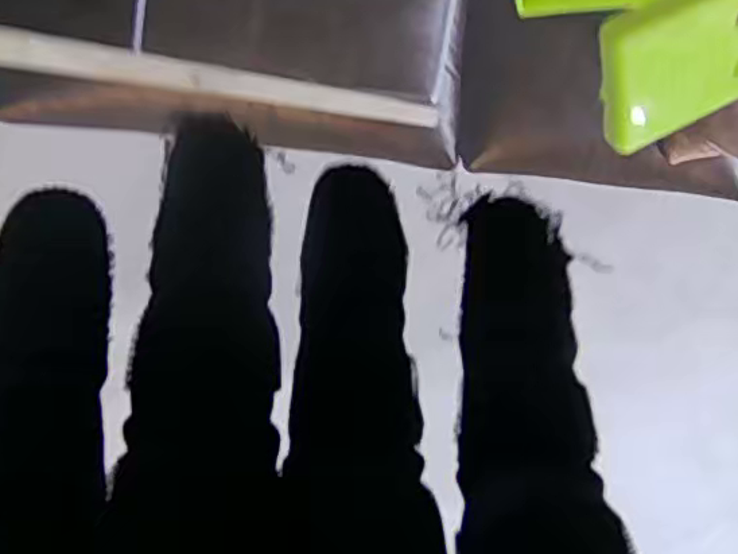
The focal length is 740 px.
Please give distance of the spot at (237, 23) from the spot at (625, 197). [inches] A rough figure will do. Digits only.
18
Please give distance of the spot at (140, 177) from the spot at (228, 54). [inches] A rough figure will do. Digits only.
4
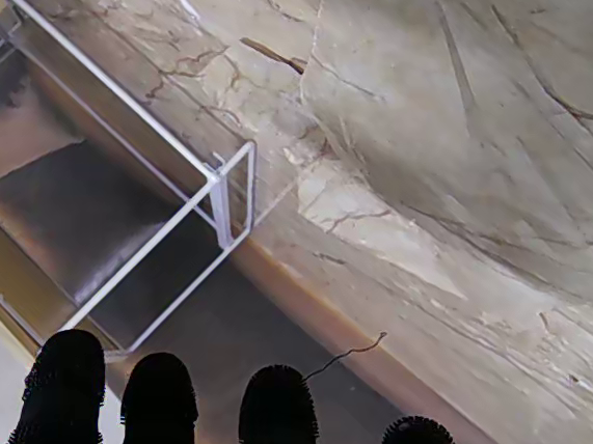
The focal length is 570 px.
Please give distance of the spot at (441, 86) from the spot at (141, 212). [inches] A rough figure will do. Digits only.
22
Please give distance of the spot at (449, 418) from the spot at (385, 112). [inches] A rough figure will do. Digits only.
15
